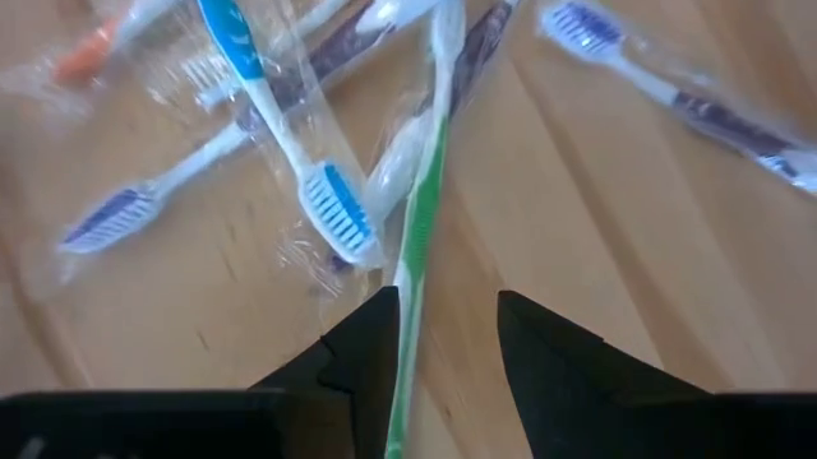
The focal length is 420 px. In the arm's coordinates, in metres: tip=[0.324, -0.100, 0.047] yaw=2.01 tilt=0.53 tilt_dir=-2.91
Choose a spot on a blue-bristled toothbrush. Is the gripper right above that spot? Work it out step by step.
Blue-bristled toothbrush: at (335, 209)
Going straight down, the gripper lands at: (427, 304)
Gap right in the picture ≈ -0.032 m
Gap up in the picture ≈ 0.031 m
Picture right, in the arm's axes = (cos(yaw), sin(yaw)) = (cos(2.01), sin(2.01)) = (-0.425, 0.905)
Picture up, in the arm's axes = (-sin(yaw), cos(yaw)) = (-0.905, -0.425)
Move = gap right × picture right + gap up × picture up = -0.032 × (-0.425, 0.905) + 0.031 × (-0.905, -0.425) = (-0.014, -0.042) m
Goal = tip + move = (0.324, -0.100) + (-0.014, -0.042) = (0.310, -0.142) m
Distance to move = √((-0.014)² + (-0.042)²) = 0.044 m
Lined up (within 0.02 m)? 0.044 ≥ 0.02, so no
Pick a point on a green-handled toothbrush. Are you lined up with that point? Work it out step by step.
Green-handled toothbrush: at (419, 218)
Going straight down, the gripper lands at: (427, 304)
Gap right in the picture ≈ -0.004 m
Gap up in the picture ≈ 0.029 m
Picture right, in the arm's axes = (cos(yaw), sin(yaw)) = (cos(2.01), sin(2.01)) = (-0.425, 0.905)
Picture up, in the arm's axes = (-sin(yaw), cos(yaw)) = (-0.905, -0.425)
Move = gap right × picture right + gap up × picture up = -0.004 × (-0.425, 0.905) + 0.029 × (-0.905, -0.425) = (-0.025, -0.016) m
Goal = tip + move = (0.324, -0.100) + (-0.025, -0.016) = (0.299, -0.116) m
Distance to move = √((-0.025)² + (-0.016)²) = 0.030 m
Lined up (within 0.02 m)? 0.030 ≥ 0.02, so no
